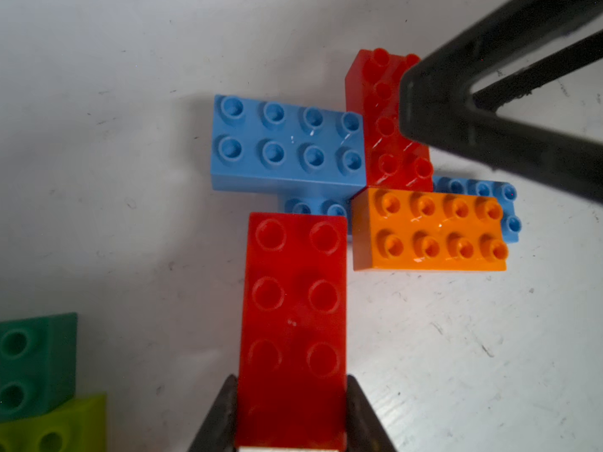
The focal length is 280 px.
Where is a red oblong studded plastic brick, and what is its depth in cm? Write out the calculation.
Location: (292, 383)
Edge pixels: (242, 329), (345, 333)
Size in the image = √((345 - 242)² + (333 - 329)²) = 103 px
True size ≈ 3.1 cm
Depth = focal length · true size / size in the image = 280 · 3.1 / 103 = 8.4 cm
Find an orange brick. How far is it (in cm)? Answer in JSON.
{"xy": [415, 231], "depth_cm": 11.8}
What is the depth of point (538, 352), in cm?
16.2
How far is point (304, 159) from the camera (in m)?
0.11
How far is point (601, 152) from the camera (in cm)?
5.0
